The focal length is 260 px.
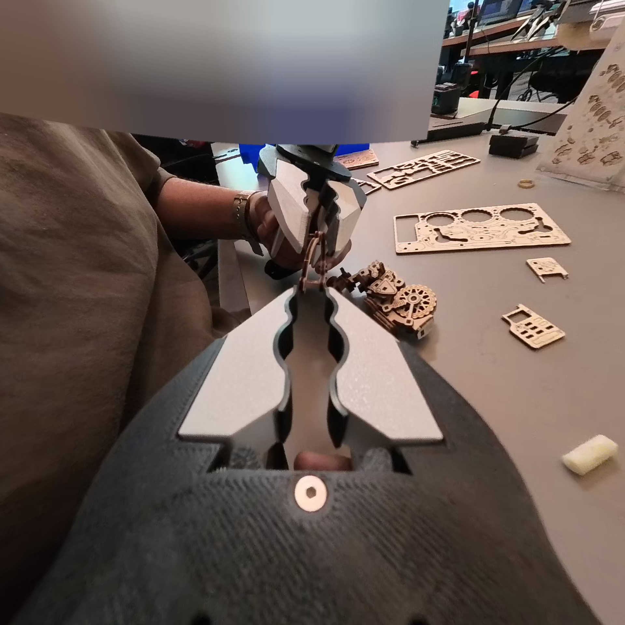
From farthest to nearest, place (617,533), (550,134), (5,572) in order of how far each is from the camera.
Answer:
(550,134) > (617,533) > (5,572)

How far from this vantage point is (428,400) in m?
0.072

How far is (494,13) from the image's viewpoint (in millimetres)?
2014

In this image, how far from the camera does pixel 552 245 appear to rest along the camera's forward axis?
0.264 meters

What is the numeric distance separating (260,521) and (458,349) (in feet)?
0.651

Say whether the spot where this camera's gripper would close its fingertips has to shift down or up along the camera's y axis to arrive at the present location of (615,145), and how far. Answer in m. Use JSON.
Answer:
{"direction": "up", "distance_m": 0.176}

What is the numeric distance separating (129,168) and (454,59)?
2.711m

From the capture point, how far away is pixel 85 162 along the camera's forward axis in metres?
0.184

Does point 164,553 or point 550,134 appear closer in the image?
point 164,553

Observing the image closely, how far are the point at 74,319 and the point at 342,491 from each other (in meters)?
0.163

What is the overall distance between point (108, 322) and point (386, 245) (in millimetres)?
281

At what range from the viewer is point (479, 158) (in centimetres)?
44.8

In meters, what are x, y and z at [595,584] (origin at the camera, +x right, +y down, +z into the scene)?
(0.121, 0.116, 0.112)

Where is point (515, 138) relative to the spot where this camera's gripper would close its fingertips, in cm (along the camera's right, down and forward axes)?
(31.9, -25.8, 25.9)

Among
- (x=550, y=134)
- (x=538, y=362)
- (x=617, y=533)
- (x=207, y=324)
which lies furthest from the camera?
(x=550, y=134)

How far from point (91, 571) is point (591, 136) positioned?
521 mm

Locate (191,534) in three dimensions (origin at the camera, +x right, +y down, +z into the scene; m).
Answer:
(-0.020, 0.038, 0.045)

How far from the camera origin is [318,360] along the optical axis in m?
0.219

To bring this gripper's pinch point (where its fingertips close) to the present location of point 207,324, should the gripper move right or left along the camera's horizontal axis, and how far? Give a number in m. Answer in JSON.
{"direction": "left", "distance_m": 0.097}

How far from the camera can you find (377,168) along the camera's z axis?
0.507m

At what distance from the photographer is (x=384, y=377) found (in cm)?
8.0

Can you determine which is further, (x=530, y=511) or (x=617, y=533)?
(x=617, y=533)

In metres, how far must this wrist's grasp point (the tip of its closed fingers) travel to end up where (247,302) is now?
0.174

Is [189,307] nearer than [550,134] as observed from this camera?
Yes

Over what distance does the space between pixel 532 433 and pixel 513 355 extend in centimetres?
5.6

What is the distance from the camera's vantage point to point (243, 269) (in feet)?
1.118

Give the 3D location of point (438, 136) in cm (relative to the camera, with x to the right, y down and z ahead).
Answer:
(26.4, -36.7, 54.7)
